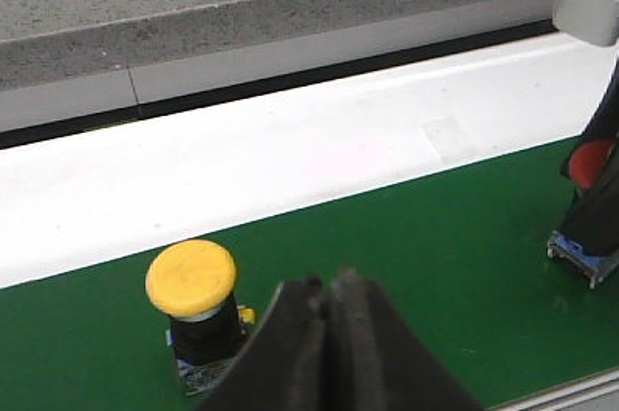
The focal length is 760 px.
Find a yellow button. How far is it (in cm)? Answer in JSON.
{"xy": [191, 278], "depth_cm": 29.8}
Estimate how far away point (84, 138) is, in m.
0.594
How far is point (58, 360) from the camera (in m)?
0.378
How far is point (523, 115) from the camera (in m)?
0.590
